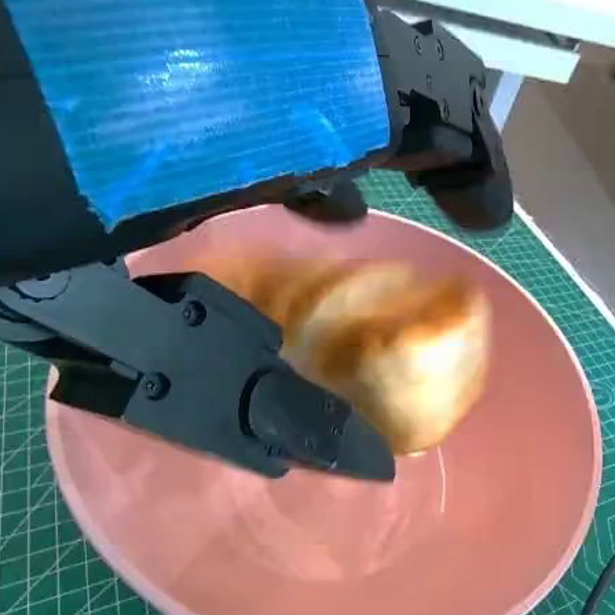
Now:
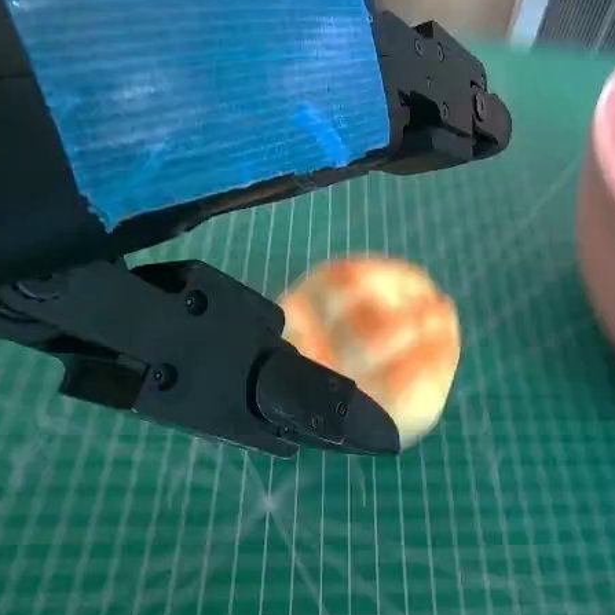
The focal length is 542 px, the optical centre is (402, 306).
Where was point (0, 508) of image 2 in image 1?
out of view
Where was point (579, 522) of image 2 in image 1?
out of view
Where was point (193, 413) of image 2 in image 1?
on the gripper
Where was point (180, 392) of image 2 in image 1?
on the gripper
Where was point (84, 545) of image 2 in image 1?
out of view
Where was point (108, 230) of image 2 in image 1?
on the gripper
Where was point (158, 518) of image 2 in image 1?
out of view
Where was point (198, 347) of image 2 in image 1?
on the gripper
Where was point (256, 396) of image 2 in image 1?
on the gripper
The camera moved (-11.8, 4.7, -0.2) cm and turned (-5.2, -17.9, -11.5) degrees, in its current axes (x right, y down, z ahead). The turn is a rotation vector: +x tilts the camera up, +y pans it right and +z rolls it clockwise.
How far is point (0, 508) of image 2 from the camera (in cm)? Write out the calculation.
Same point in image 1: out of view, so can't triangulate
Depth by eye ≈ 17.6 cm
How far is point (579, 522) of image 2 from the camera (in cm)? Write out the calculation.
Same point in image 1: out of view, so can't triangulate
Depth by eye ≈ 20.4 cm
